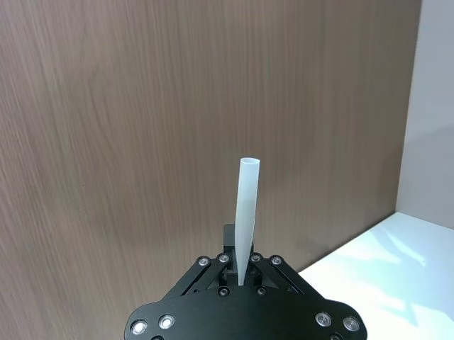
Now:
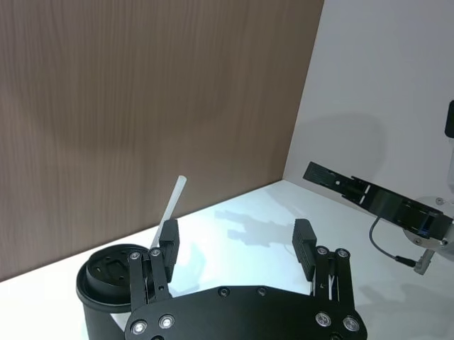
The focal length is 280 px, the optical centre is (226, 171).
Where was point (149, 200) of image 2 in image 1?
hidden
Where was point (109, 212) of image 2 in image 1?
hidden
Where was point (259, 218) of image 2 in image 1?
[375, 280]
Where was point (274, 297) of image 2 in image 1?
on the gripper
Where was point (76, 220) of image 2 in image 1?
hidden
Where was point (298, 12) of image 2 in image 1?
[389, 7]
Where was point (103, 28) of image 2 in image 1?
[151, 111]
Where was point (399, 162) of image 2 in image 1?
out of view
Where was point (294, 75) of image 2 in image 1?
[395, 85]
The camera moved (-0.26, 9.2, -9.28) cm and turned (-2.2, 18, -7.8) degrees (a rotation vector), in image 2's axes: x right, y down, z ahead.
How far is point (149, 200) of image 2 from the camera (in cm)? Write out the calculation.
In image 1: hidden, so can't triangulate
Depth by eye: about 52.9 cm
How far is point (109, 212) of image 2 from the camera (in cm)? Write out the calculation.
In image 1: hidden, so can't triangulate
Depth by eye: about 47.0 cm
